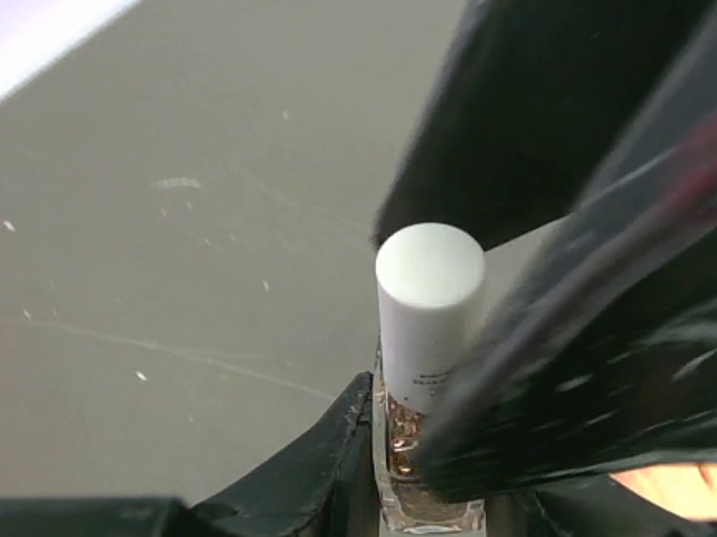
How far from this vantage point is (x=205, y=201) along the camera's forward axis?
22.70 inches

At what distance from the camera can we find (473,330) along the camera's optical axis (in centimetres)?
8.8

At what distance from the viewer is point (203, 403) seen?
47.6 cm

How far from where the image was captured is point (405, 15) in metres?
0.710

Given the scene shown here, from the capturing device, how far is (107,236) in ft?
1.834

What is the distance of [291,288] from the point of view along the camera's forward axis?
0.526 m

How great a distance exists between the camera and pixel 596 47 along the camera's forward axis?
0.086 metres

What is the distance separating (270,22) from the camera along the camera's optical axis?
2.313ft

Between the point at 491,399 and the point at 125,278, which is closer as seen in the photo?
the point at 491,399

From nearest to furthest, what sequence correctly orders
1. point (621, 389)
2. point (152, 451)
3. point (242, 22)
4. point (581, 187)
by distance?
point (621, 389)
point (581, 187)
point (152, 451)
point (242, 22)

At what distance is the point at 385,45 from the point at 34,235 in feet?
1.232

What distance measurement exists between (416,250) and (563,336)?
37mm

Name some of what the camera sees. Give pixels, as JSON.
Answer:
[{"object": "small polish bottle", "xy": [425, 491]}]

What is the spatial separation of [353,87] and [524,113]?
1.898 feet

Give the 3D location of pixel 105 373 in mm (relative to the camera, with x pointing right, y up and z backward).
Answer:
(-183, -77, -491)

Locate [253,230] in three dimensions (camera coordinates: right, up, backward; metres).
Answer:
(-0.086, 0.031, -0.558)

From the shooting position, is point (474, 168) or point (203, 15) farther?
point (203, 15)

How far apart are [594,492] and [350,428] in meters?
0.044
